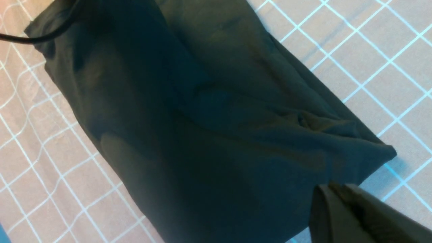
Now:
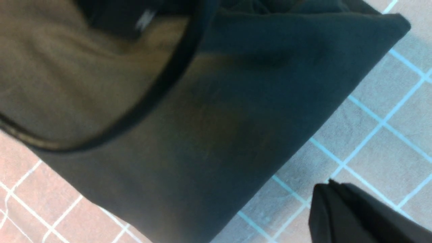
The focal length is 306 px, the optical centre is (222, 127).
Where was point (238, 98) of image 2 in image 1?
[273, 171]
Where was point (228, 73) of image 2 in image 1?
[269, 153]
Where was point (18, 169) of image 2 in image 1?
[92, 193]
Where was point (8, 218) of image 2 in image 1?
[69, 232]
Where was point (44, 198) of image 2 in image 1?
[106, 220]
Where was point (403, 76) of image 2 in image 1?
[388, 179]
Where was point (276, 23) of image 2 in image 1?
[306, 128]
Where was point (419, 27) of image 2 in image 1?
[401, 148]
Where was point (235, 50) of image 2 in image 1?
[276, 139]
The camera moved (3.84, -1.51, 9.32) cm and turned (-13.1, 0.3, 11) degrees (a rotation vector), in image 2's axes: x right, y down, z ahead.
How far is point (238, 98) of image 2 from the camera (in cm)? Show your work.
Same point in image 1: (273, 171)
Lens distortion: small
Corrected for the turn = (273, 171) rotated by (13.1, -0.3, -11) degrees = (272, 91)
Shift in x = 272 - 238 = 34 px
Pixels from centre = 272 - 222 = 50 px
Depth = (focal length * move right - pixels from centre * move ahead) / shift = (306 * 3.84 - 50 * 9.32) / 34 = (1175.04 - 466) / 34 = 709.04 / 34 = 20.9 cm
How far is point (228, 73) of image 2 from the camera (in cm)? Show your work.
Same point in image 1: (269, 153)
Lens distortion: small
Corrected for the turn = (269, 153) rotated by (13.1, -0.3, -11) degrees = (265, 74)
Shift in x = 265 - 228 = 37 px
Pixels from centre = 265 - 222 = 43 px
Depth = (focal length * move right - pixels from centre * move ahead) / shift = (306 * 3.84 - 43 * 9.32) / 37 = (1175.04 - 400.76) / 37 = 774.28 / 37 = 20.9 cm
